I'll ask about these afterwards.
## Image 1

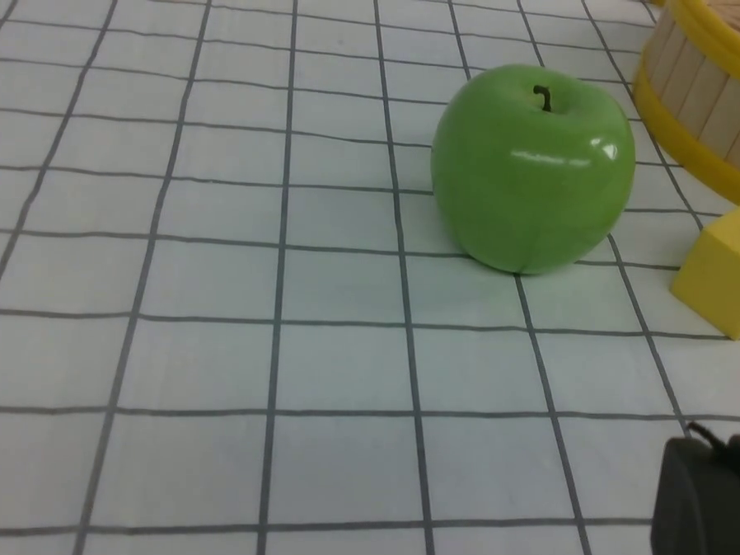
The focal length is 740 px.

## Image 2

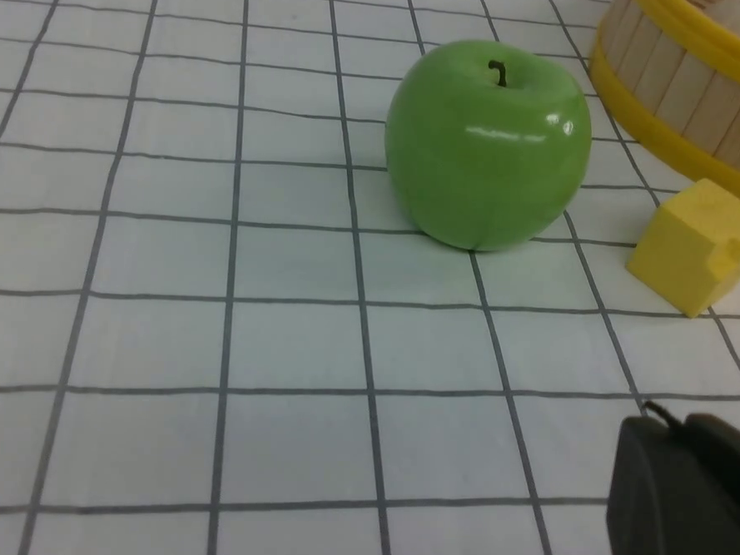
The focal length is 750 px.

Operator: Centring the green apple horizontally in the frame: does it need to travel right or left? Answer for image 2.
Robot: Left
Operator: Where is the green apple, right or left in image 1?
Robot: Right
